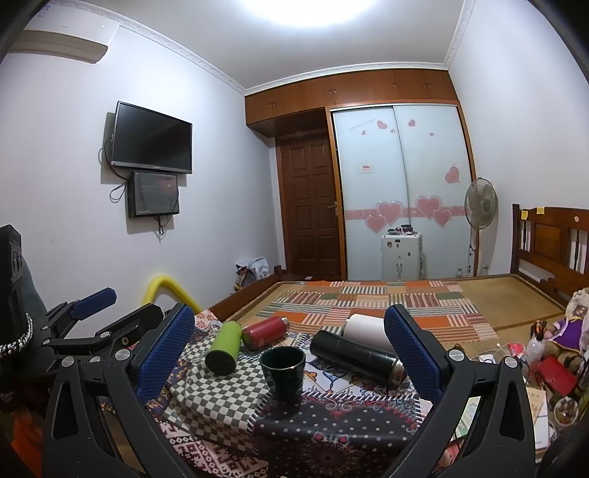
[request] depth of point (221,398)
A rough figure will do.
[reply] 13 in
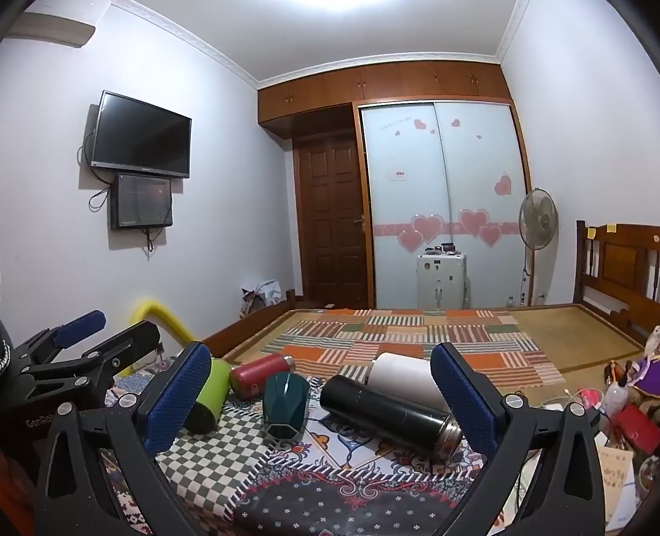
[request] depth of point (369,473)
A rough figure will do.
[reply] 9 in
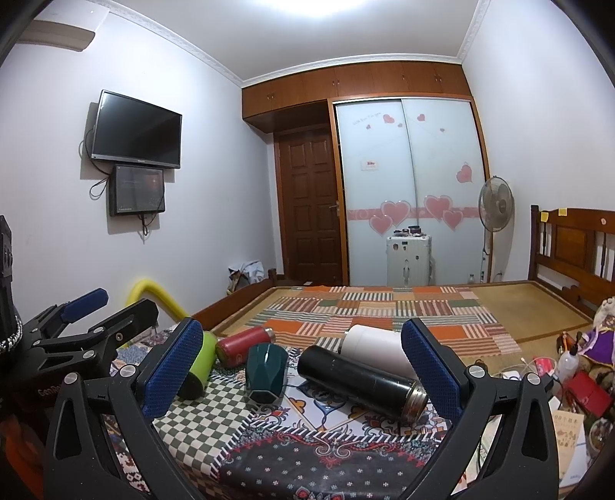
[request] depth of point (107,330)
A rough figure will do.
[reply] 4 in
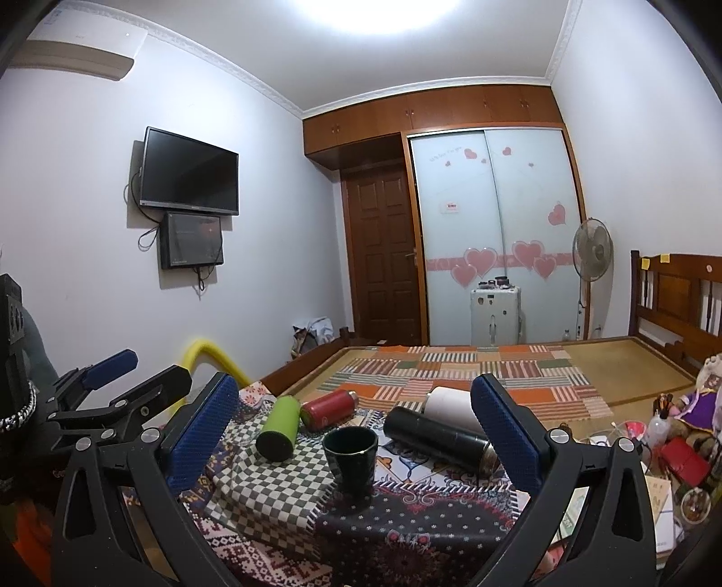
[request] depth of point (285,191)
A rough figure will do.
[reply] 89 in
